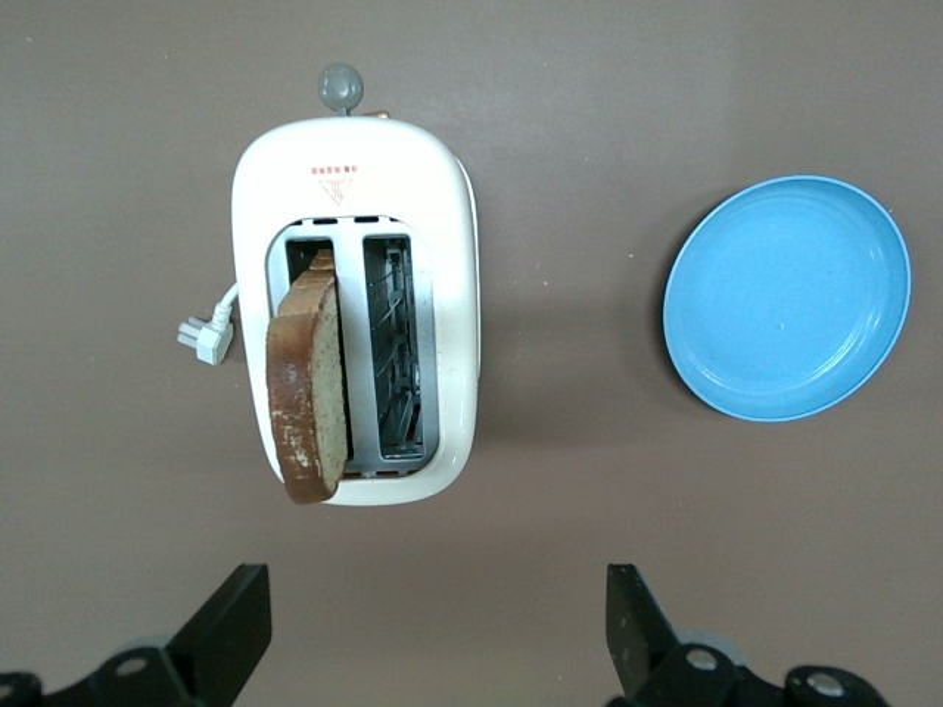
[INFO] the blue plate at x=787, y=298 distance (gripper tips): 42.2 cm
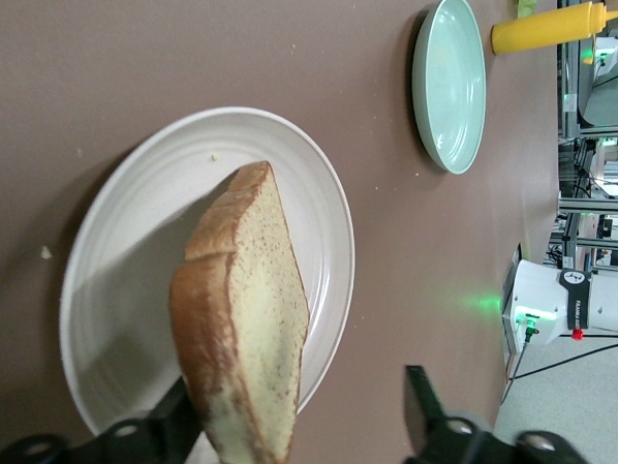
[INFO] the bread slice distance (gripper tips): 5.1 cm
